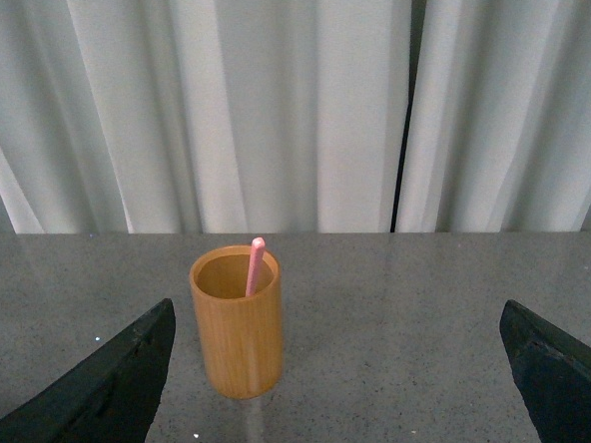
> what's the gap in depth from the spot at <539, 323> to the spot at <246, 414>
Approx. 0.293 meters
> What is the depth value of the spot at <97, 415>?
Approx. 0.069 meters
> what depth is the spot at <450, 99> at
Approx. 0.543 meters
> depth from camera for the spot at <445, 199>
Approx. 0.673 meters
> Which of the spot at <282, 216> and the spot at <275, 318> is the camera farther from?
The spot at <282, 216>
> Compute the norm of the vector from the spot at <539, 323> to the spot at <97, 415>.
Approx. 0.091 meters
